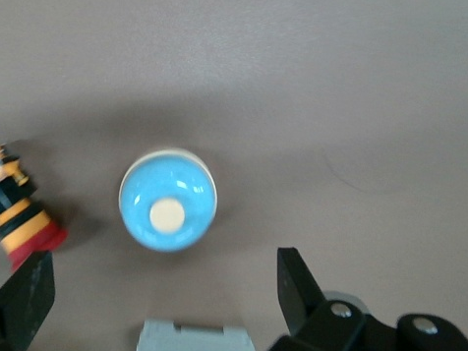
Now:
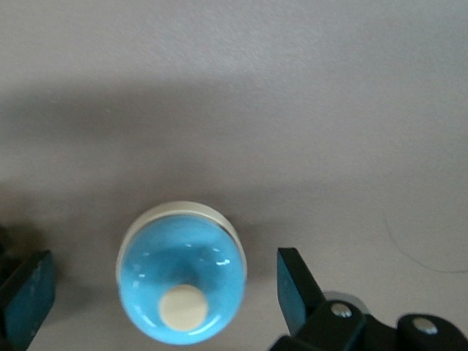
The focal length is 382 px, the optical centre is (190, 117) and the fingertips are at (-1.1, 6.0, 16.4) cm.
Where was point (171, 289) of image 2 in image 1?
[158, 201]
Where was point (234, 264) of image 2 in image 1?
[207, 191]
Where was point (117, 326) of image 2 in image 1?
[120, 247]
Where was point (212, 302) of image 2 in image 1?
[189, 212]
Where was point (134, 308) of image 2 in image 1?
[131, 220]
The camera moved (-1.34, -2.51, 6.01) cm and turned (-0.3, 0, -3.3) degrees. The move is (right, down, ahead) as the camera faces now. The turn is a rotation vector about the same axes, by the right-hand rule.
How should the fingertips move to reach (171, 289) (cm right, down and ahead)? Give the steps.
Match in image 1: (158, 201)
Lens distortion: small
Corrected for the turn = (158, 201) rotated by (0.3, 0, 3.3) degrees = (153, 197)
Shift in y = 197 - 289 = -92 px
Pixels from centre = 197 - 117 = 80 px
Depth = (focal length * move down - pixels from centre * move ahead) / shift = (382 * (-2.51) - 80 * 6.01) / (-92) = (-958.82 - 480.8) / (-92) = -1439.62 / (-92) = 15.6 cm
Right of the camera = (x - centre x) * depth / focal length = (171 - 190) * 15.6 / 382 = -0.8 cm
Down from the camera = (y - centre y) * depth / focal length = (289 - 117) * 15.6 / 382 = 7.0 cm
Offset = (right, down, depth) - fingertips = (-0.8, 7.0, 15.6) - (-1.1, 6.0, 16.4) = (0.3, 1.0, -0.8) cm
Between the fingers? maybe
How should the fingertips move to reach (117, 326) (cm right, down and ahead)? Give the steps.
Match in image 1: (120, 247)
Lens distortion: small
Corrected for the turn = (120, 247) rotated by (0.3, 0, 3.3) degrees = (113, 241)
Shift in y = 241 - 326 = -85 px
Pixels from centre = 241 - 117 = 124 px
Depth = (focal length * move down - pixels from centre * move ahead) / shift = (382 * (-2.51) - 124 * 6.01) / (-85) = (-958.82 - 745.24) / (-85) = -1704.06 / (-85) = 20.0 cm
Right of the camera: about -3.8 cm
Down from the camera: about 11.1 cm
Offset = (right, down, depth) - fingertips = (-3.8, 11.1, 20.0) - (-1.1, 6.0, 16.4) = (-2.7, 5.1, 3.6) cm
Between the fingers? no
